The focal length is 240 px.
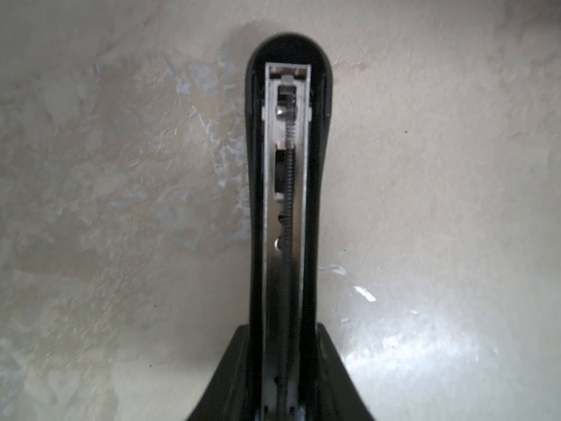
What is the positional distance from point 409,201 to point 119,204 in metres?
0.124

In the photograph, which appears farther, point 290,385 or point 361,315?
point 361,315

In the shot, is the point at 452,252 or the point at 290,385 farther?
the point at 452,252

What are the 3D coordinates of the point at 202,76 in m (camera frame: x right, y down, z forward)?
(-0.033, -0.053, 0.097)

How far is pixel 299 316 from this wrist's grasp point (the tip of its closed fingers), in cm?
2.6

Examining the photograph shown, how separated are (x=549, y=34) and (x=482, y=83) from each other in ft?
0.102

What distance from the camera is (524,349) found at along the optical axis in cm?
10.3

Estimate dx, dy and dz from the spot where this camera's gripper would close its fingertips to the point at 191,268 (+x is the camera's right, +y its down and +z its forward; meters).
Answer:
(-0.037, -0.025, 0.007)

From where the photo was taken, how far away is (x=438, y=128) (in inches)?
3.81

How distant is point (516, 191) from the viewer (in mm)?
98

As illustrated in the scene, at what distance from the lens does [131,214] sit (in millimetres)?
102

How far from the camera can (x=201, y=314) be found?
0.104 metres

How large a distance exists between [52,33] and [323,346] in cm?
15.7

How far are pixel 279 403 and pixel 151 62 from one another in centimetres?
13.0

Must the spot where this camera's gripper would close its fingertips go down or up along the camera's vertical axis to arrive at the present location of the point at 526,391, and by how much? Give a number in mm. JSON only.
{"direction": "down", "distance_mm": 24}

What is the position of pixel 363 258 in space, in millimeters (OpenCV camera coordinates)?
(35, 19, 101)

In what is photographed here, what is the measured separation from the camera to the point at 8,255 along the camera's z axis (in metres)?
0.104

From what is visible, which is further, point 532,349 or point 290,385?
point 532,349

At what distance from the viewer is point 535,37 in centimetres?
9.4

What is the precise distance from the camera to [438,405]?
0.345ft

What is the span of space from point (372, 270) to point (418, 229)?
0.025 m

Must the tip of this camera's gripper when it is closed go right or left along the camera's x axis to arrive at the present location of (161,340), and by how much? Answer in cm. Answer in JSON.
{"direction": "left", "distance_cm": 5.1}

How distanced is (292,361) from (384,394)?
0.193 feet

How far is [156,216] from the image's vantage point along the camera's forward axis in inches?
4.00

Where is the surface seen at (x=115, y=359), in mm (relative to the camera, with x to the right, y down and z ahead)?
(-74, 62, 106)
